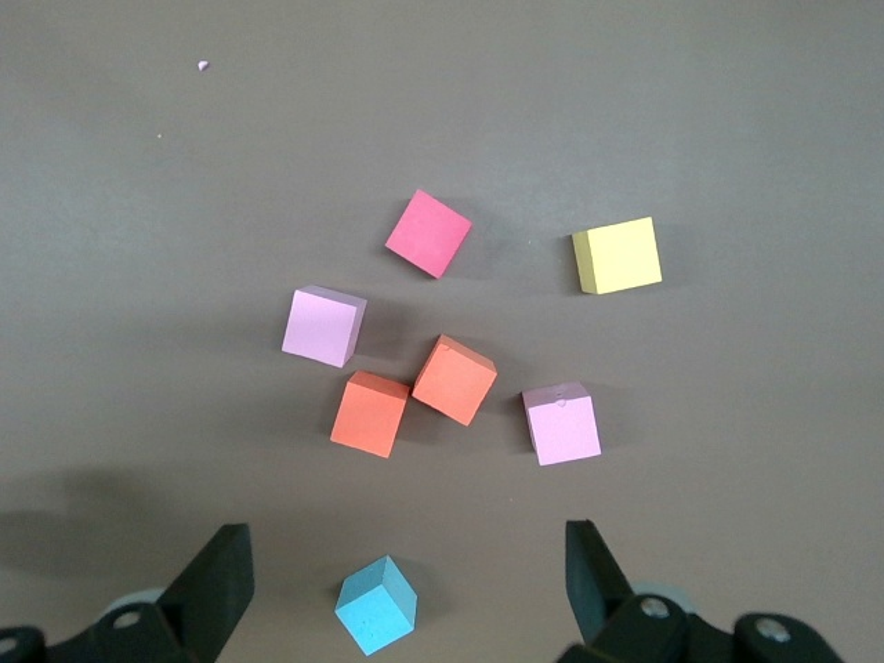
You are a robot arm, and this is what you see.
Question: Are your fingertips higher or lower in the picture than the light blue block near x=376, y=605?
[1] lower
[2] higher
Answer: 2

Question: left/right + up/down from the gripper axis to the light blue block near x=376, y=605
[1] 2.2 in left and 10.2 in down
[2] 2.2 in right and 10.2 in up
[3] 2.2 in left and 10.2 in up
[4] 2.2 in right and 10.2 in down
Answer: 1

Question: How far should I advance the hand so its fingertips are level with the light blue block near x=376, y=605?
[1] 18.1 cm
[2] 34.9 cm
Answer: 2

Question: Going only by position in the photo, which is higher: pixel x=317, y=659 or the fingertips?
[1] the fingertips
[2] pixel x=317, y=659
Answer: 1

